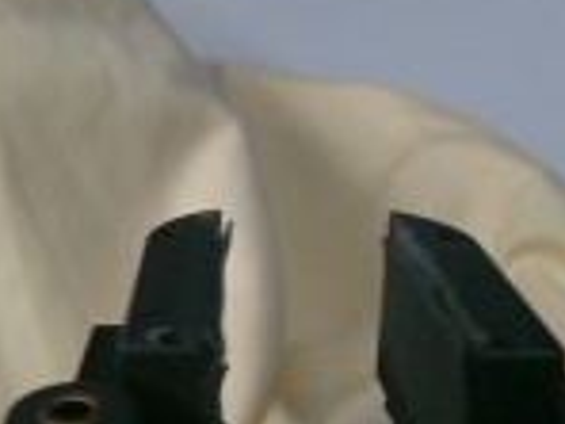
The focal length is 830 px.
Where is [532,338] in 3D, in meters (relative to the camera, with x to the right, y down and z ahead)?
(0.022, 0.011, 0.074)

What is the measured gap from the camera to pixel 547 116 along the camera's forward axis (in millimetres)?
319

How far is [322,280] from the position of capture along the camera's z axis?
0.928ft

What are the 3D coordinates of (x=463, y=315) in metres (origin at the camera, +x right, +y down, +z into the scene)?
(0.016, 0.009, 0.078)

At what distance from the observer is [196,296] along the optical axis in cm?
8.2

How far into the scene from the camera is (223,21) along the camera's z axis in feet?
1.371

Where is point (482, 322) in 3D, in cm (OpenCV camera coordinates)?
(1.8, 1.0, 7.6)

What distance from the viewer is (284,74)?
34.5 cm

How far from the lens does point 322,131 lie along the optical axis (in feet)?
1.033

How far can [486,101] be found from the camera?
1.089ft

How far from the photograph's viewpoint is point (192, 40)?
1.364 ft

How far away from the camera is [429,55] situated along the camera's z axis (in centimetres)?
35.8
